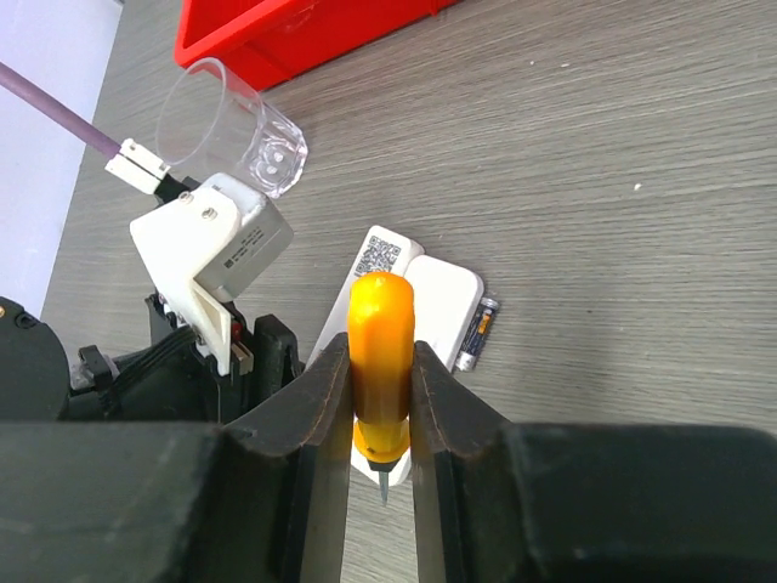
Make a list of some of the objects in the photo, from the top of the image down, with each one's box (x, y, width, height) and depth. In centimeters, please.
red plastic crate: [175, 0, 283, 90], 36.7 cm
clear plastic cup: [155, 58, 153, 140], 38.0 cm
white plastic device: [130, 174, 163, 201], 17.2 cm
white plastic device: [310, 226, 173, 261], 26.4 cm
AA battery: [455, 298, 44, 74], 26.4 cm

